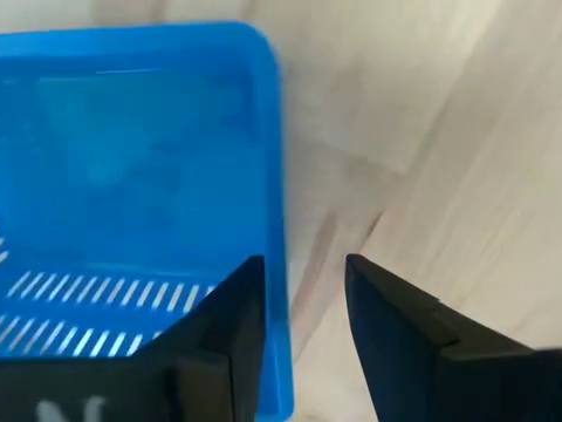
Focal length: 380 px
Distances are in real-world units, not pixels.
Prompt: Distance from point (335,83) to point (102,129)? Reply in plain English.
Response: Estimated: 3.5 in.

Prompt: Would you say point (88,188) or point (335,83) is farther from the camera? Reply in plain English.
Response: That would be point (88,188).

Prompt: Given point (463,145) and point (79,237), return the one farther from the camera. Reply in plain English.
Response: Point (79,237) sits farther back.

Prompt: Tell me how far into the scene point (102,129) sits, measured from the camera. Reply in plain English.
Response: Estimated at 5.6 in.

